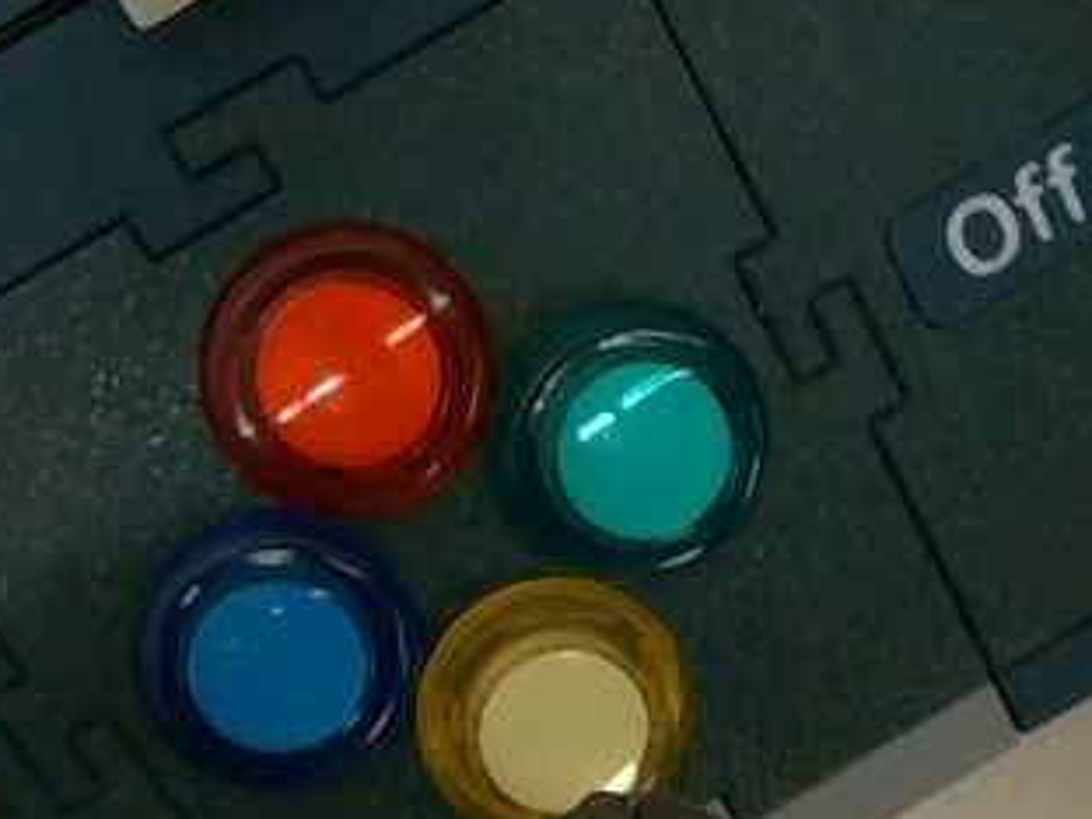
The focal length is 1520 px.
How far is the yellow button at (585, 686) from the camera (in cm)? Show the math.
Physical size ≈ 3.3 cm
Edges: (421, 752), (681, 648)
Size in the image = √((681 - 421)² + (752 - 648)²) = 280 px
Depth = focal length × physical size / size in the image = 1520 × 3.3 / 280 = 17.9 cm
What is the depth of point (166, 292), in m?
0.165
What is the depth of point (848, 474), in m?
0.180
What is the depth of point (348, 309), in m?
0.161
